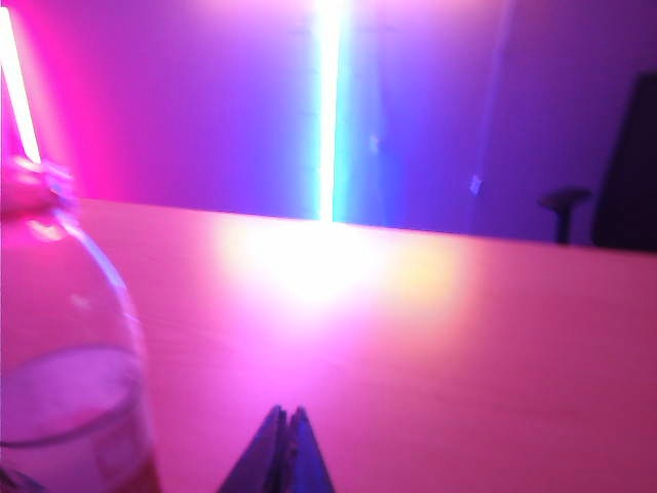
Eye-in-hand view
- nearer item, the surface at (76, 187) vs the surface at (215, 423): surface at (215, 423)
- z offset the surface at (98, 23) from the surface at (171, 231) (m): 1.26
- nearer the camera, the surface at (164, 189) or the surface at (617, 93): surface at (617, 93)
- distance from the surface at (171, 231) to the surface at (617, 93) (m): 1.50
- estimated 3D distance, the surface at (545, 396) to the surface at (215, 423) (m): 0.27
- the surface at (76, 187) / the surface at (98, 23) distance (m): 0.82
